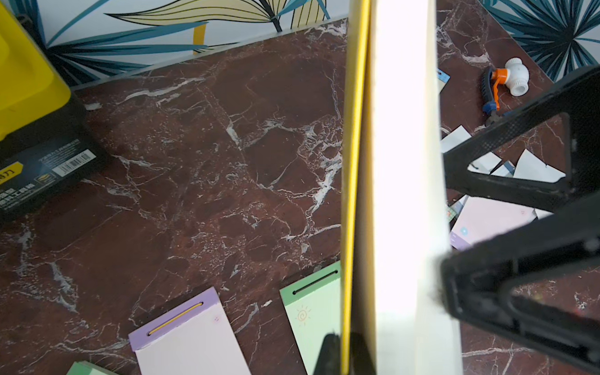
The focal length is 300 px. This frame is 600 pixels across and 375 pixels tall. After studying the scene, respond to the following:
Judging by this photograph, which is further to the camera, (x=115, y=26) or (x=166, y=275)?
(x=115, y=26)

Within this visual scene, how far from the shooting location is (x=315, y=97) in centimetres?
52.3

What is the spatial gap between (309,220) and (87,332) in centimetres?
27.8

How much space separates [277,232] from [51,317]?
263mm

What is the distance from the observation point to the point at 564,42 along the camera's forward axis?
0.577 m

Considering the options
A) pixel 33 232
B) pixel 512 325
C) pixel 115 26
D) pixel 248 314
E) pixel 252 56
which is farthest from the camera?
pixel 252 56

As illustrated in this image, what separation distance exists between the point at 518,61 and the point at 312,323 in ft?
1.945

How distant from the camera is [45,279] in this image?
403 millimetres

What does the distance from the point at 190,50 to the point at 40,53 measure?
25.5cm

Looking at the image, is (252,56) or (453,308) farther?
(252,56)

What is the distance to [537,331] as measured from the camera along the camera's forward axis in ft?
0.215

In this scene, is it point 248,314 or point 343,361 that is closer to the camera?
point 343,361

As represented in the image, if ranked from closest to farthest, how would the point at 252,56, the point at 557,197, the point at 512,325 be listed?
the point at 512,325
the point at 557,197
the point at 252,56

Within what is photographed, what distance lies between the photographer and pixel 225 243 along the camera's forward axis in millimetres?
422

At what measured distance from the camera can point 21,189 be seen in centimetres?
39.6

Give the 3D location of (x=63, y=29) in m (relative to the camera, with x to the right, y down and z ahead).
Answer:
(-0.322, -0.207, 0.459)

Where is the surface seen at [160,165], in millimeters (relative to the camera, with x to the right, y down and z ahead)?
(-195, -30, 464)

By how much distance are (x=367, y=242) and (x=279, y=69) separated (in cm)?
52.4

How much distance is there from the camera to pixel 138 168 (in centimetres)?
46.1

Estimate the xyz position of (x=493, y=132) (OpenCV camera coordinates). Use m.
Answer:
(0.090, -0.024, 0.128)

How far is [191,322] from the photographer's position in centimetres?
36.8

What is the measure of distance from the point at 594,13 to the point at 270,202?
2.351 feet

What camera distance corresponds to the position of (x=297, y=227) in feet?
1.419
